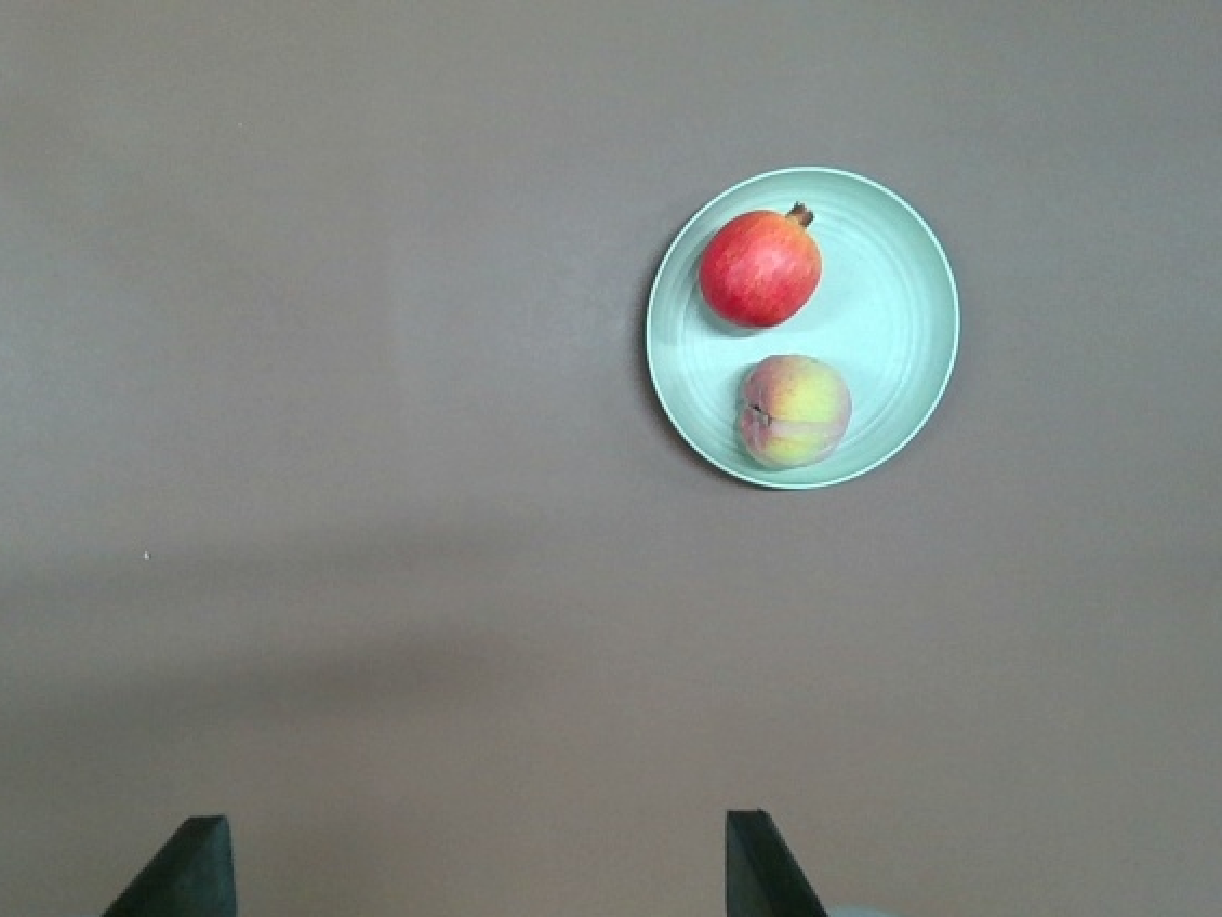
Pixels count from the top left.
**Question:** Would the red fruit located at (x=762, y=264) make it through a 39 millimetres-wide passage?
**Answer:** No.

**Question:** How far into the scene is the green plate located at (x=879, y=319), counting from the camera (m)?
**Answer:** Approx. 0.614 metres.

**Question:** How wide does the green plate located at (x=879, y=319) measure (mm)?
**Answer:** Approx. 226 millimetres.

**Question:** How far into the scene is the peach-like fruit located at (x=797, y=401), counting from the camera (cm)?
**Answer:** Approx. 55.8 centimetres.

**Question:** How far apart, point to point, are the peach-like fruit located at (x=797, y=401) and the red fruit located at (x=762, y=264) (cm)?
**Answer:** Approx. 9.2 centimetres.

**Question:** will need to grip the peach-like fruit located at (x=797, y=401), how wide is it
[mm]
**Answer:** Approx. 74 millimetres.

